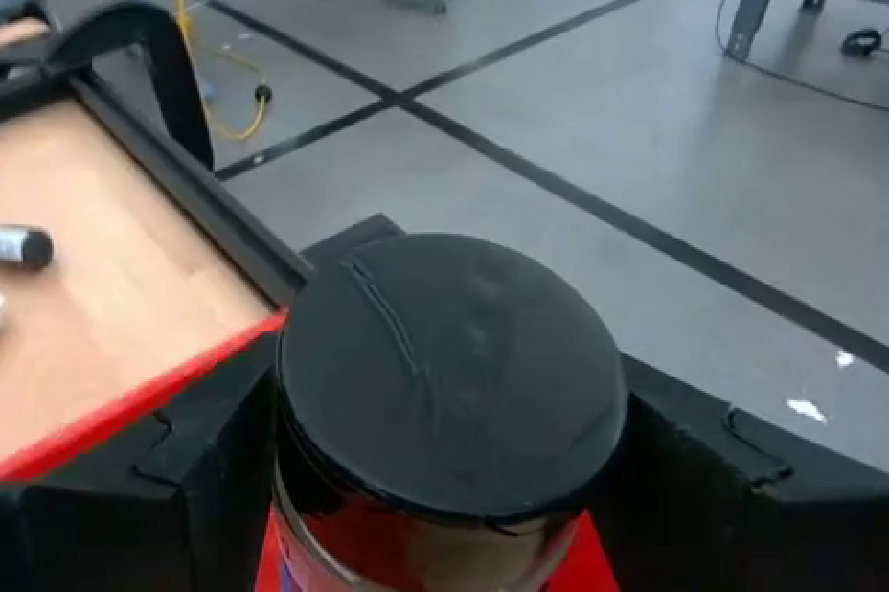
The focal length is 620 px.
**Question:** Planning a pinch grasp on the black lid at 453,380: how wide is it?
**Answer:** Roughly 1.6 inches.

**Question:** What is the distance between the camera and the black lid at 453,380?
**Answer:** Its depth is about 2.9 inches.

